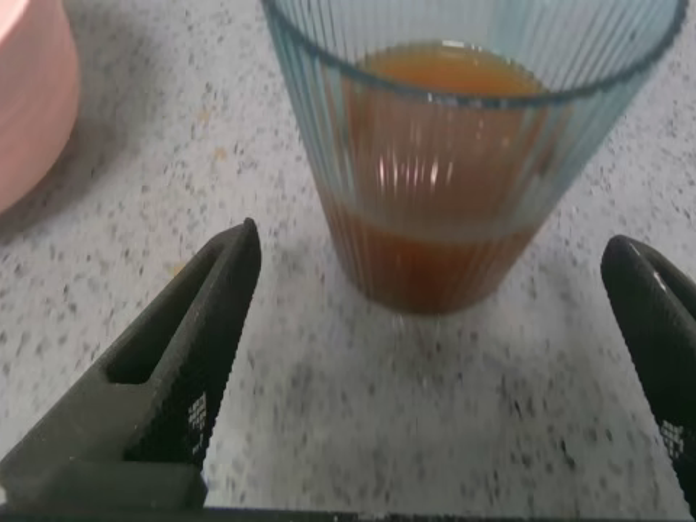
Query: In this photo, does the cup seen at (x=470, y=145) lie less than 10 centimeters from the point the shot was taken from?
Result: Yes
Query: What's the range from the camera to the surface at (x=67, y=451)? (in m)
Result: 0.068 meters
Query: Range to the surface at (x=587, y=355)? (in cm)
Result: 15.3 centimeters
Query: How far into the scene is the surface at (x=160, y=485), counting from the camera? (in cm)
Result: 6.3 centimeters
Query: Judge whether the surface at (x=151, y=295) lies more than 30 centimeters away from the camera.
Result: No
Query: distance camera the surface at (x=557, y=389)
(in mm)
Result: 148 millimeters
